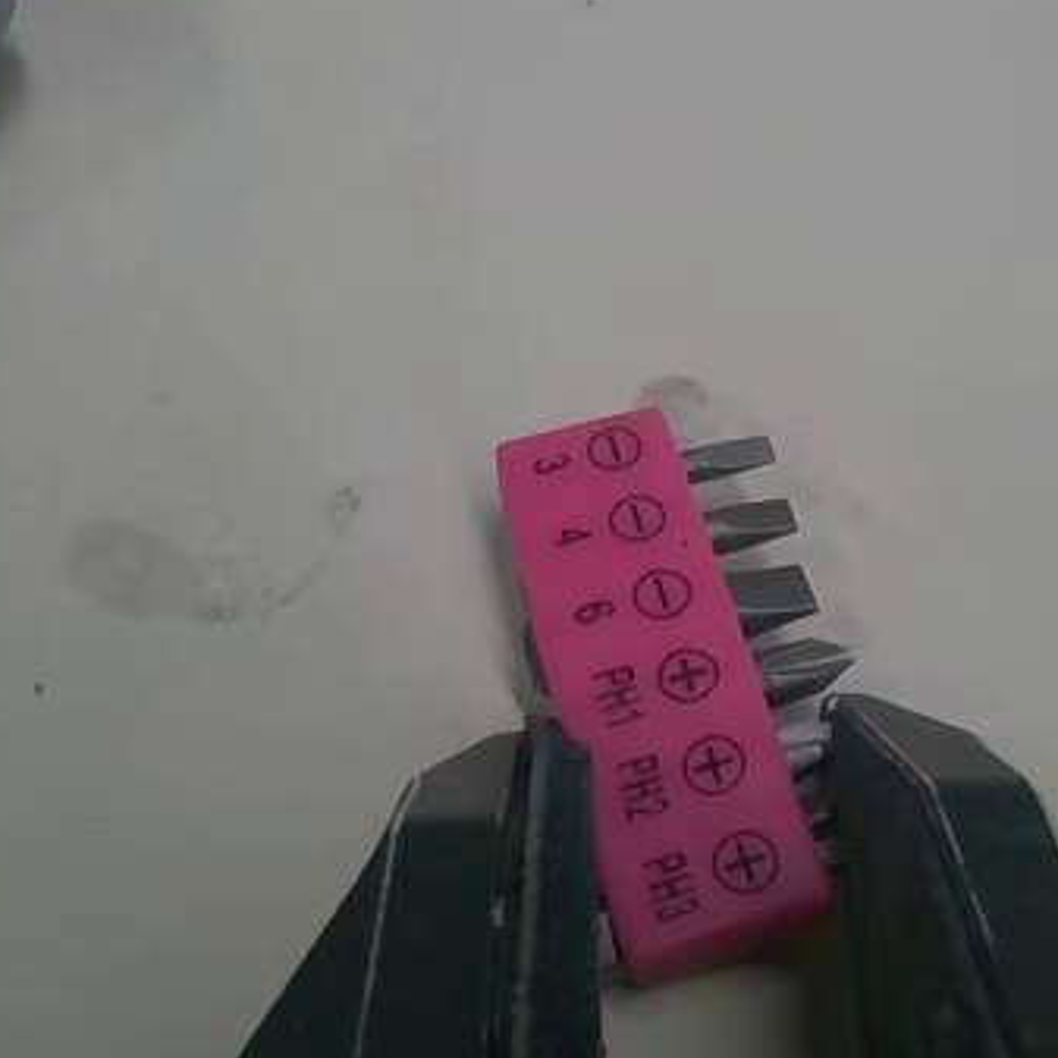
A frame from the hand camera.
Q: How long is the bit holder at (626, 585), as best you can tell? Use centimetres. Number only.
A: 4.5
Q: Can you estimate how wide the bit holder at (626, 585) actually is? Use centimetres. Number only.
A: 1.6
Q: Say the depth of the bit holder at (626, 585). Use centimetres. Number only.
A: 10.0
